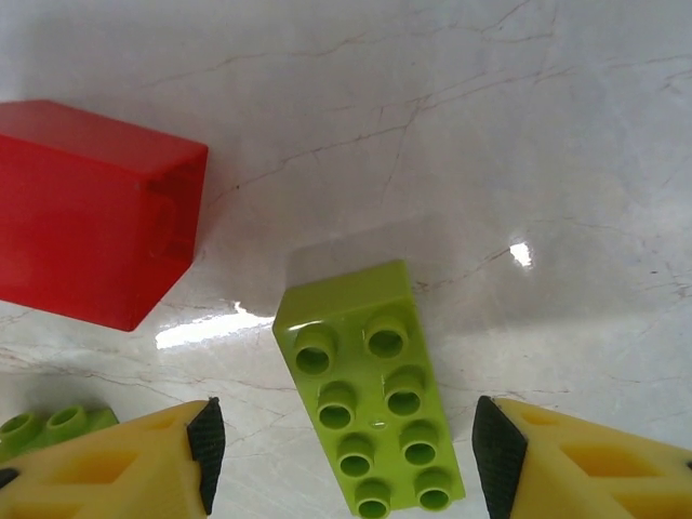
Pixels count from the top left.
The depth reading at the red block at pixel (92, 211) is 2.8 in.
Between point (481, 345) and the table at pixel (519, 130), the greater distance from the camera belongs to point (481, 345).
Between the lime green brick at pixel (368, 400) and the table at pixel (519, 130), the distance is 2.7 in.
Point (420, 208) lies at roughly 3.9 in from the camera.
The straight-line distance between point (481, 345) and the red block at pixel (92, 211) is 3.8 in.
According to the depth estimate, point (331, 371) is 3.8 in from the camera.
